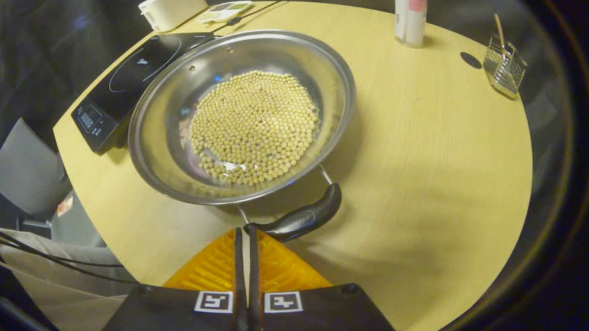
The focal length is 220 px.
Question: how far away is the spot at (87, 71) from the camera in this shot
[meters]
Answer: 0.543 m.

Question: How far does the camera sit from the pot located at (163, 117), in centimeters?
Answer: 23.6 cm.

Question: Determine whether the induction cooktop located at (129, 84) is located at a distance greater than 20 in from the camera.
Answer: No.

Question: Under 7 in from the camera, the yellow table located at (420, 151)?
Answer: No.

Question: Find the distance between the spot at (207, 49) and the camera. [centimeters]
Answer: 25.1 cm.

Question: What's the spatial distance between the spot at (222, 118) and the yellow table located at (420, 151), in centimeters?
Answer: 25.8 cm.

